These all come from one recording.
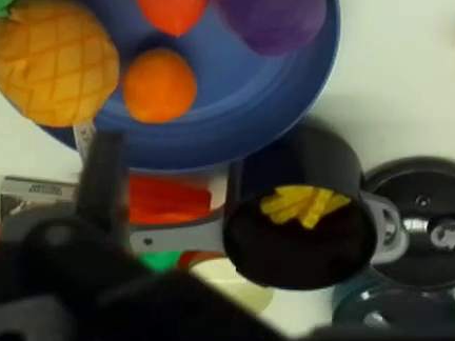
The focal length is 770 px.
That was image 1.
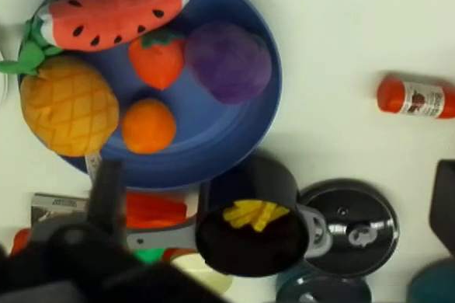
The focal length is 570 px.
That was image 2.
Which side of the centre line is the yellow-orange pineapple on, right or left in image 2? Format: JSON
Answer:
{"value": "left"}
